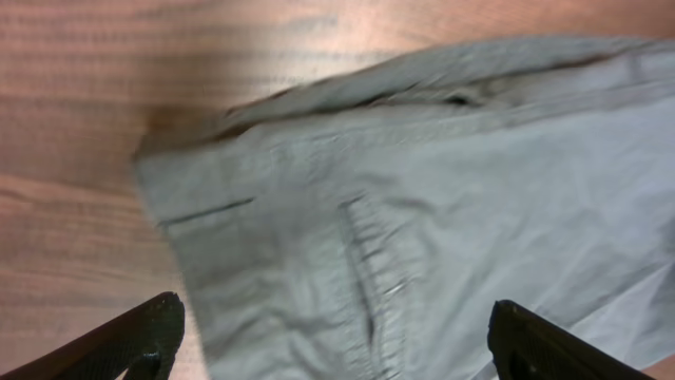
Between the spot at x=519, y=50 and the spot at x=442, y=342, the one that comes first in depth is the spot at x=519, y=50.
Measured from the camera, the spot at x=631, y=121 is 27.5 centimeters away.
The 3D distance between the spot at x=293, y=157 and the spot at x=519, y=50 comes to 17.2 centimeters.
